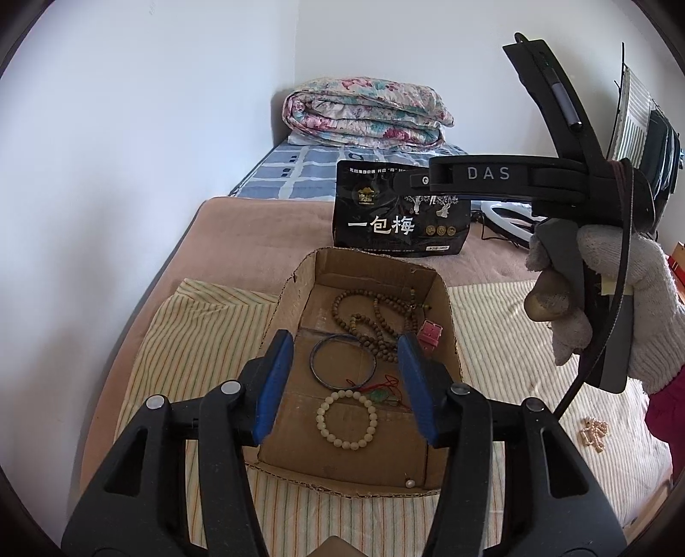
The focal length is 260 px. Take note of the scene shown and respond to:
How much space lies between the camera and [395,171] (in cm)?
38.7

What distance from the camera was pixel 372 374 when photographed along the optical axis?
26.3 centimetres

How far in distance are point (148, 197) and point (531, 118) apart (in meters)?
2.103

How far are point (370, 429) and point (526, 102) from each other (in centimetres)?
204.1

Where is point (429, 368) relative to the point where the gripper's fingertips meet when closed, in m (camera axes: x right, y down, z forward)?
(0.029, -0.002, -0.049)

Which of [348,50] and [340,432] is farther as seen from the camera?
[348,50]

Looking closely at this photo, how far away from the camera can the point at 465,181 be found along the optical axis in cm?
11.8

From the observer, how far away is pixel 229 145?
1.988 ft

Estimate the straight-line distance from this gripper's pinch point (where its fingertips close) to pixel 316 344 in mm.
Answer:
166

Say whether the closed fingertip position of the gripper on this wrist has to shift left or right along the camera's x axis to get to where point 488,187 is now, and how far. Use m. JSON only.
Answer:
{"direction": "right", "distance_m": 0.071}

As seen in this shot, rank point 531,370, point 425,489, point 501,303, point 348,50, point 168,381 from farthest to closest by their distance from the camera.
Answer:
point 348,50, point 501,303, point 531,370, point 168,381, point 425,489

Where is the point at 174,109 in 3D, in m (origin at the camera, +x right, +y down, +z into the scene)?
(-0.298, -0.284, 0.330)

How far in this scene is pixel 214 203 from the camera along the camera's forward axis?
1.676 ft

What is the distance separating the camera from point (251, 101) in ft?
2.253

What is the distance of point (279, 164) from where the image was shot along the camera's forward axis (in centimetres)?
84.9

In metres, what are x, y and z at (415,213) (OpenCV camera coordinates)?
(0.119, -0.095, 0.419)

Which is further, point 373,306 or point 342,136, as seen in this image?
point 342,136

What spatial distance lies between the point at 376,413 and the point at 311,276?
0.188 meters

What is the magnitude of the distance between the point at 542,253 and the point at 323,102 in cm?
106.8

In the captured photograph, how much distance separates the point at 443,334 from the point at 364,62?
1.549 meters

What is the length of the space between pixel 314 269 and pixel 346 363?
0.430 ft

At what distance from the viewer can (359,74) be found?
3.987 feet

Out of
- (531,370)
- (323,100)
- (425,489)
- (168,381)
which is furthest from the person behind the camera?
(323,100)

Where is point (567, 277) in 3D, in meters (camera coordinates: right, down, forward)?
(0.129, 0.004, 0.111)

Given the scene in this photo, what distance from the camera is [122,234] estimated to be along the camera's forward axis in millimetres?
270

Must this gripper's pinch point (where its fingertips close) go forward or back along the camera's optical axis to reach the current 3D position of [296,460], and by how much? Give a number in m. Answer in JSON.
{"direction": "forward", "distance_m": 0.056}

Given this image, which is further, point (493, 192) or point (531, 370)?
point (531, 370)
